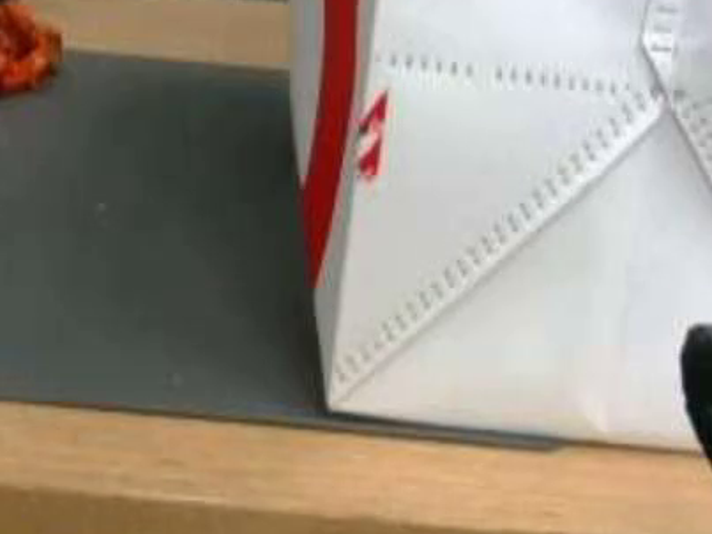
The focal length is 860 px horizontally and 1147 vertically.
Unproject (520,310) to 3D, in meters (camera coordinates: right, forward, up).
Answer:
(0.055, 0.302, -0.012)

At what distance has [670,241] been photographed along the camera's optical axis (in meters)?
0.301

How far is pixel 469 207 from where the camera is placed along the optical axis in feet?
0.946

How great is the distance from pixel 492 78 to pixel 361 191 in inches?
1.90

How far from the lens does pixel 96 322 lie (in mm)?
337

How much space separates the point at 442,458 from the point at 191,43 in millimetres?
468

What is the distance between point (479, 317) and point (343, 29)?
0.088m

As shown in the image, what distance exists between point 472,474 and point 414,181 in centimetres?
7.8

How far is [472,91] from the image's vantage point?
276mm

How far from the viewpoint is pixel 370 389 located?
11.98 inches

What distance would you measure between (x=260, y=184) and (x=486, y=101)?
8.55 inches

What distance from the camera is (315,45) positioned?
1.152 ft

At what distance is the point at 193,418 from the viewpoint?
29.7 cm

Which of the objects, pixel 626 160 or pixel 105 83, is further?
pixel 105 83

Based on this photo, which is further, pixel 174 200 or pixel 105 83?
pixel 105 83

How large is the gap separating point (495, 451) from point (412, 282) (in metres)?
0.056

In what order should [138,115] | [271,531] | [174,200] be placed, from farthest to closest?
[138,115] > [174,200] > [271,531]

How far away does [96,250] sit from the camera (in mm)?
386

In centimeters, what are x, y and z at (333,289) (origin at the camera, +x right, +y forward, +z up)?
(-0.9, 30.4, -0.7)

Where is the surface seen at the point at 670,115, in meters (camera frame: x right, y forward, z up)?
(0.099, 0.289, 0.035)

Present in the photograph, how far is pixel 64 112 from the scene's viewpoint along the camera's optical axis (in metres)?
0.529

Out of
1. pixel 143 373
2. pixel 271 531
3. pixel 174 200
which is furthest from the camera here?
pixel 174 200
